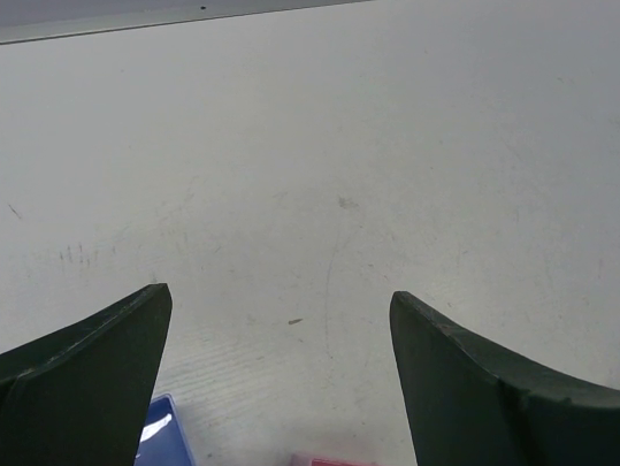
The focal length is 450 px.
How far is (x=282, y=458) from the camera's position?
1.115ft

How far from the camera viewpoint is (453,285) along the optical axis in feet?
1.417

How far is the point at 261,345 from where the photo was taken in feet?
1.223

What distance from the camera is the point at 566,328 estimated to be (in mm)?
437

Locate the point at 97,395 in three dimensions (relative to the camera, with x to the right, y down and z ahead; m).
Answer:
(-0.046, 0.035, 0.095)

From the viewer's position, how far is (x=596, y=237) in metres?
0.490

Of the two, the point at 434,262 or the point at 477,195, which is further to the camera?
the point at 477,195

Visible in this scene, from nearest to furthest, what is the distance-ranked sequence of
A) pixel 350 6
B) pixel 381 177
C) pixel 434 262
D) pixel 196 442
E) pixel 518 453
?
pixel 518 453
pixel 196 442
pixel 434 262
pixel 381 177
pixel 350 6

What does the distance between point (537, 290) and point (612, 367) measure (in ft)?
0.314

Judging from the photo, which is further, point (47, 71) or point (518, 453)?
point (47, 71)

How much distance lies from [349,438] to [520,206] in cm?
30.2

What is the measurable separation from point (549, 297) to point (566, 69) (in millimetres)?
325

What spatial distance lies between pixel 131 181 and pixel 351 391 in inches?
10.62

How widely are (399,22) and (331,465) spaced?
0.508 m

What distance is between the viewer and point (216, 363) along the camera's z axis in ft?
1.180

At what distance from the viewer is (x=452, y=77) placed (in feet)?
1.799

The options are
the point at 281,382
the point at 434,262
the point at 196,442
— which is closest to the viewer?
the point at 196,442

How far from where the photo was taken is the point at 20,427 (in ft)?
0.224

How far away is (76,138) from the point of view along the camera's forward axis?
41.7 cm

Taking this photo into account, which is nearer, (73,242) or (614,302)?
(73,242)

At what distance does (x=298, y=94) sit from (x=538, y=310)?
0.326 metres

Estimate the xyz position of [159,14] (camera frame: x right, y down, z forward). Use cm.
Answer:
(-17.2, -24.9, 51.3)

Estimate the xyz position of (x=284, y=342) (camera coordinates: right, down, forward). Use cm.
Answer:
(-2.1, 9.2, 37.8)
